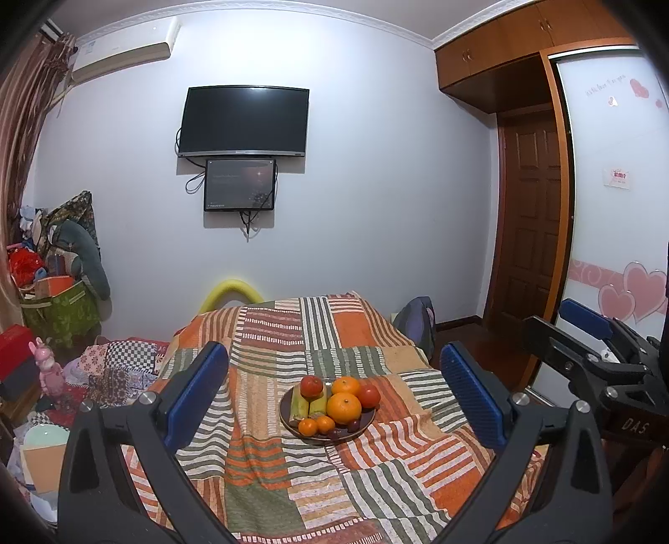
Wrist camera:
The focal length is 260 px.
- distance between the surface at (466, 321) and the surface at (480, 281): 39.7 centimetres.
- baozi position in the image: Baozi not visible.
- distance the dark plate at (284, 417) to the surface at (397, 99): 190.0 centimetres.
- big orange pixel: (344, 408)
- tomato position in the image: (312, 385)
